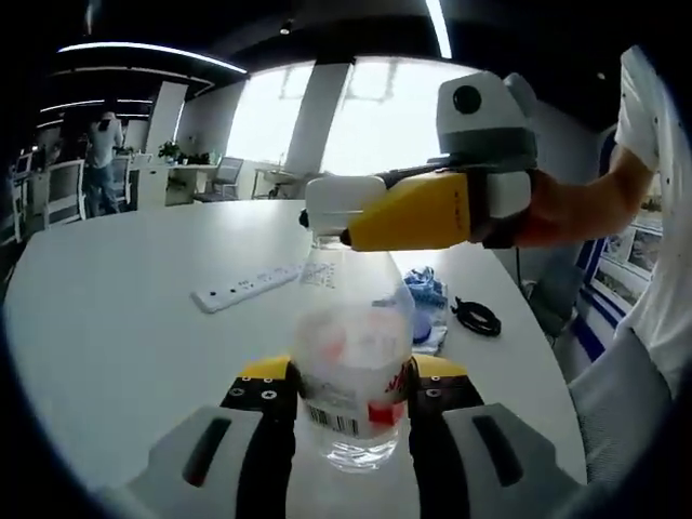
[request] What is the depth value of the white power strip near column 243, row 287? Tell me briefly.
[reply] 13.1 inches from the camera.
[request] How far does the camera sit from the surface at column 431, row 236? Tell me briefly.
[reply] 3.0 inches from the camera.
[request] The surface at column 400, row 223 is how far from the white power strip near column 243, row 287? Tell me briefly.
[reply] Roughly 12.8 inches.
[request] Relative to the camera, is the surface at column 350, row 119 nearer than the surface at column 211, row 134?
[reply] yes
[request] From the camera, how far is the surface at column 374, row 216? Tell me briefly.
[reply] Close to 2.8 inches.
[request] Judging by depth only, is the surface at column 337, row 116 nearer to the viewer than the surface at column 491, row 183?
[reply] no
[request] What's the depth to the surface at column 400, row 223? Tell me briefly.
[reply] The surface at column 400, row 223 sits about 2.9 inches away.
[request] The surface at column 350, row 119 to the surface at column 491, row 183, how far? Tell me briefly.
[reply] Looks like 118.9 inches.
